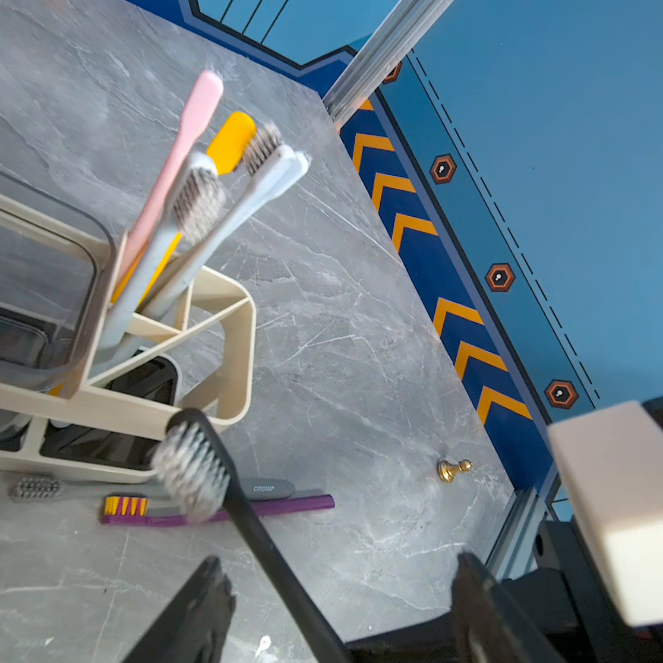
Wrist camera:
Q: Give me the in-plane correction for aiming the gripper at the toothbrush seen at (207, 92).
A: 52 millimetres left, 101 millimetres up
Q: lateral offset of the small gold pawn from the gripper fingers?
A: 130 millimetres right
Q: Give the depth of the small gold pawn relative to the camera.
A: approx. 496 millimetres
